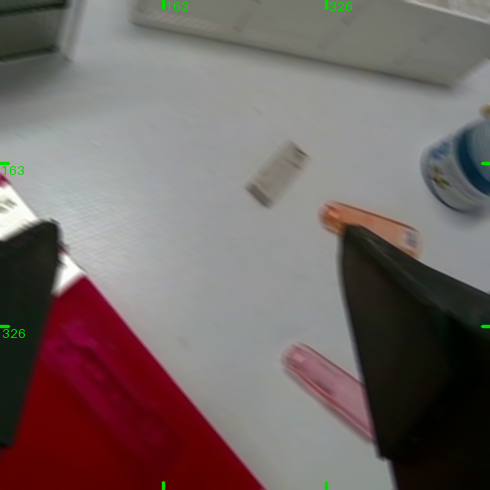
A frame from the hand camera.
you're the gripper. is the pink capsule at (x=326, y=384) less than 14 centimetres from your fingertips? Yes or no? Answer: no
